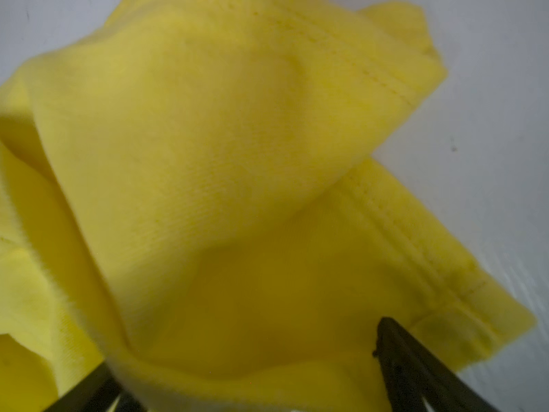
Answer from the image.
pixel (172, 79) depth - 0.069 metres
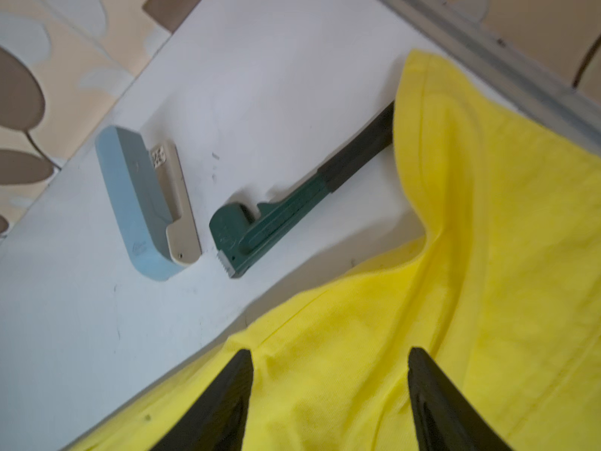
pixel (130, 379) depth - 0.299 metres
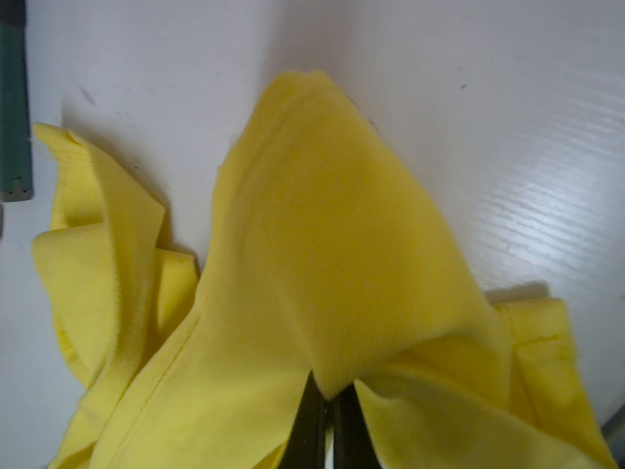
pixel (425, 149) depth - 0.106 metres
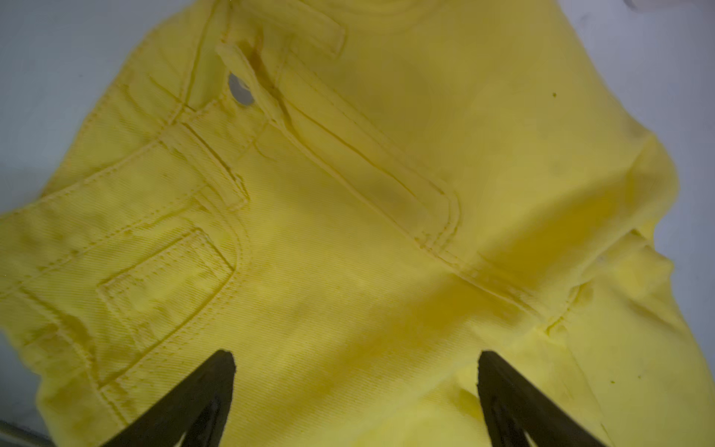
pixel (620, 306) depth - 0.180 metres
